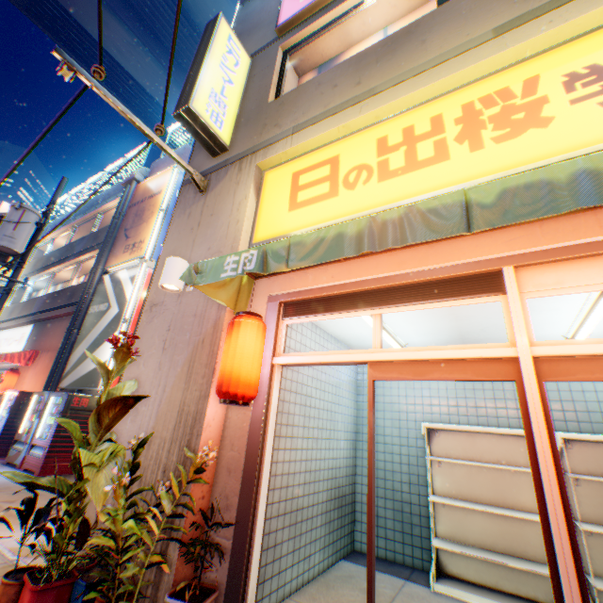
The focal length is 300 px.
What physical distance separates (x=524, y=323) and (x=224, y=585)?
11.2 ft

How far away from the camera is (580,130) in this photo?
2.47m

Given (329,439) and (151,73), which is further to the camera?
(151,73)

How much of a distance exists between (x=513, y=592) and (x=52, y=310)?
58.0 ft

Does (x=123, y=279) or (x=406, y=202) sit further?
(x=123, y=279)

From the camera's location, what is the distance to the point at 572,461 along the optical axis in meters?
3.94

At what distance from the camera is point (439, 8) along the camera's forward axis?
377cm

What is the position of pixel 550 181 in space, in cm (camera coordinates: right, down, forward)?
(135, -65, 163)

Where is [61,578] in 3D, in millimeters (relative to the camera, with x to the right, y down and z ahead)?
(-2173, 2506, 2732)

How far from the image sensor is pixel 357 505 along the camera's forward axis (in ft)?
16.9

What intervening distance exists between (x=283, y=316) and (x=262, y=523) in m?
2.09

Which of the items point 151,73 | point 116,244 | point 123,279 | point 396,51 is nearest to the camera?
point 396,51

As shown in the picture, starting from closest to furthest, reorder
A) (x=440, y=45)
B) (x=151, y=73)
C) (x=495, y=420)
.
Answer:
(x=440, y=45)
(x=495, y=420)
(x=151, y=73)

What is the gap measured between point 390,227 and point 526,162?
5.28 ft

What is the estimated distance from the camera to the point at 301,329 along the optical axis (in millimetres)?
4367

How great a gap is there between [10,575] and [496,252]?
17.4 ft

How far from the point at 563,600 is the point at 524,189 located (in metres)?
2.36

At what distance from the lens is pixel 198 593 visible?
8.76ft

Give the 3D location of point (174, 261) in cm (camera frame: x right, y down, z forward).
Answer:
(-167, -53, 396)

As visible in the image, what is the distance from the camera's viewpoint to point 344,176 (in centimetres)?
368

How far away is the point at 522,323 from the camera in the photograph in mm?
2309

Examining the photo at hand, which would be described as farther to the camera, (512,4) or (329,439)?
(329,439)

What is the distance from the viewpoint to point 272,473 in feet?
11.3
